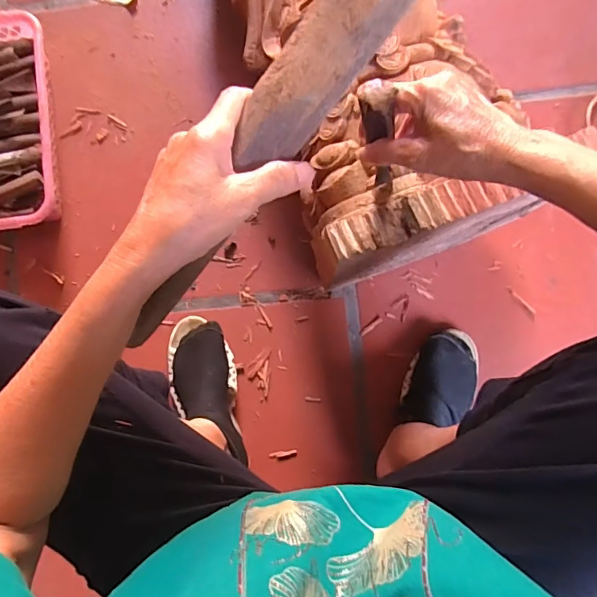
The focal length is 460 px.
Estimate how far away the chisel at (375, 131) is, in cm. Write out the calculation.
Edge pixels: (381, 80), (375, 186)
Physical size ~ 9.7 cm
Size in pixels = sqrt((381 - 375)**2 + (186 - 80)**2) = 106 px
Distance = focal length * physical size / size in pixels = 460 * 9.7 / 106 = 42.1 cm
